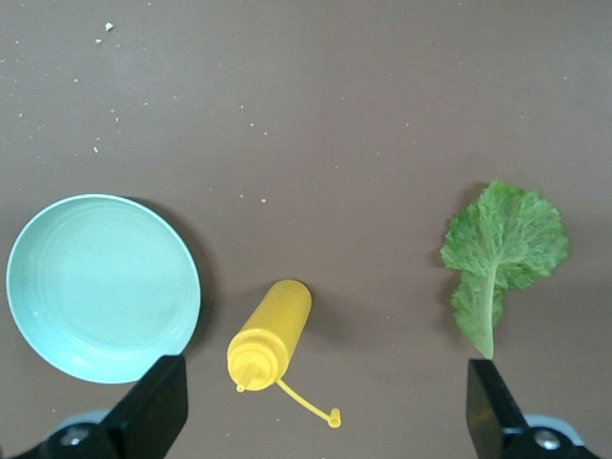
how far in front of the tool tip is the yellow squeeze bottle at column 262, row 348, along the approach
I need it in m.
0.183 m
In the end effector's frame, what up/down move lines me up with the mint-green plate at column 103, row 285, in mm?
Down: 74 mm
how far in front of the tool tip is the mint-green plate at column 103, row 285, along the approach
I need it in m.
0.333 m
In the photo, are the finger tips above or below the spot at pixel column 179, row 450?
Above
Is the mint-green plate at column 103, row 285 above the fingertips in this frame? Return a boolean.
True
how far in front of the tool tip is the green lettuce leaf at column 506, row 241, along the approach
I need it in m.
0.305 m
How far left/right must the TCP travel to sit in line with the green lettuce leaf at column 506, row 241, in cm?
Right: 15.5 cm
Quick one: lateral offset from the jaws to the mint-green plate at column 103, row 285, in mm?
Left: 260 mm
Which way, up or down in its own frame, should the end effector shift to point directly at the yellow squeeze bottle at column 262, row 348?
Down
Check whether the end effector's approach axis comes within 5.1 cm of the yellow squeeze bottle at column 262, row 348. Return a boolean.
False
